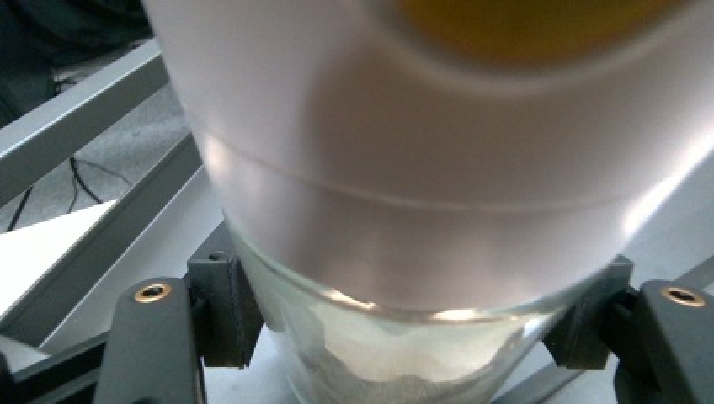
Q: Say which is nearer to the lens: the spot at pixel column 69, row 280 or the spot at pixel column 216, row 322.
a: the spot at pixel column 216, row 322
b: the spot at pixel column 69, row 280
A: a
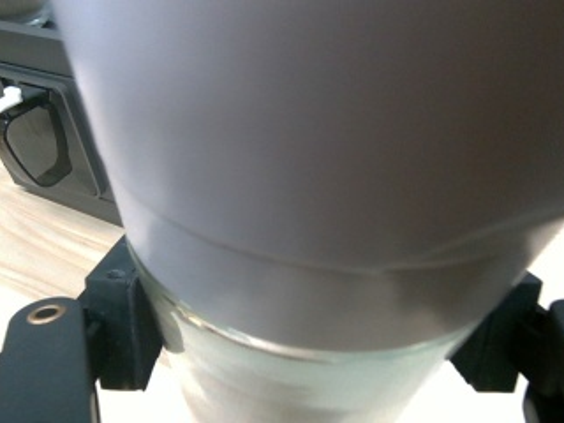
Q: Say which is nearer to the lens: the spot at pixel column 134, row 298 or the spot at pixel column 80, row 277.
a: the spot at pixel column 80, row 277
b: the spot at pixel column 134, row 298
A: b
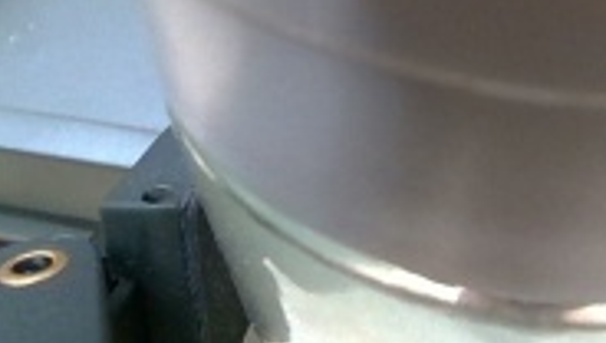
Q: Say which is nearer to the lens: the spot at pixel column 31, row 28 or the spot at pixel column 525, row 324.
a: the spot at pixel column 31, row 28
b: the spot at pixel column 525, row 324
A: b
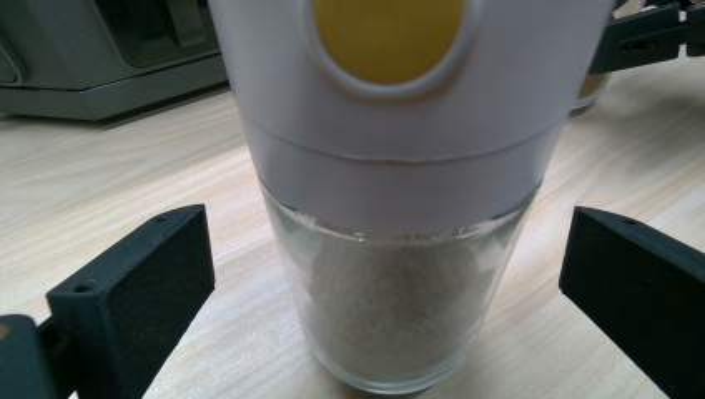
Q: Say which is nearer to the lens: the spot at pixel column 97, row 107 or the spot at pixel column 298, row 361.
a: the spot at pixel column 97, row 107
b: the spot at pixel column 298, row 361
A: b
